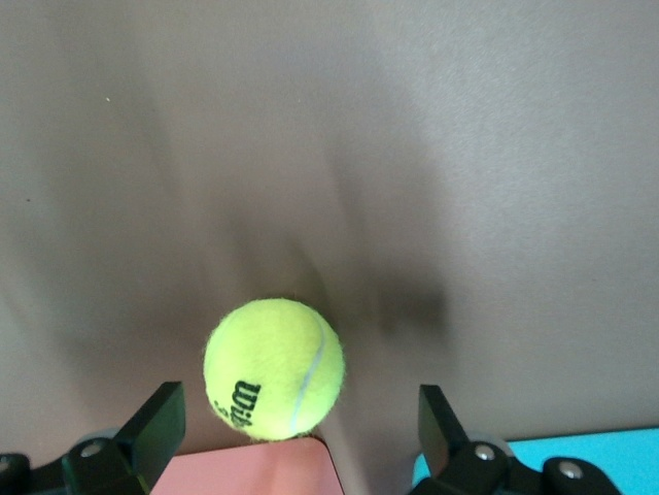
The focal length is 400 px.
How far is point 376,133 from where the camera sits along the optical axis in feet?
0.635

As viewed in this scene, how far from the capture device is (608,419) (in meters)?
0.205

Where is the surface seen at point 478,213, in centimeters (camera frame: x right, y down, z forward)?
(7.1, -1.7, 19.4)

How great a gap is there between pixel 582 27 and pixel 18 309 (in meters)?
0.352

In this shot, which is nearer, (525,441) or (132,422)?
(132,422)

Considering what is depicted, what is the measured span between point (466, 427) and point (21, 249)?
0.949ft

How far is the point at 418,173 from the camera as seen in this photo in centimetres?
19.5

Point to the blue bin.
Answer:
(577, 450)

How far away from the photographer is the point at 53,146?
227 mm

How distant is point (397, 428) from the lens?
0.229 metres

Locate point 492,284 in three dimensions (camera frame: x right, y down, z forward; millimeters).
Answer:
(81, 18, 200)

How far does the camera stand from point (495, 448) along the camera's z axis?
105 millimetres

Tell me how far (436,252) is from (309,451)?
13.4 centimetres

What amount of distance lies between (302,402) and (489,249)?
0.377ft

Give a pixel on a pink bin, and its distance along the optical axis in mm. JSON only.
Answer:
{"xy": [257, 472], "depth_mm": 214}

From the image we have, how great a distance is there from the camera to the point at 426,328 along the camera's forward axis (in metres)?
0.212

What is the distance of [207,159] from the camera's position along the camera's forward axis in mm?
212

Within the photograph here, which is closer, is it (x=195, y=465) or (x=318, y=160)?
(x=318, y=160)

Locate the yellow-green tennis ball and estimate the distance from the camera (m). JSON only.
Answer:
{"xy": [274, 366], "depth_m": 0.167}

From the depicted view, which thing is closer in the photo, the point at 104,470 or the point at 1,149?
the point at 104,470
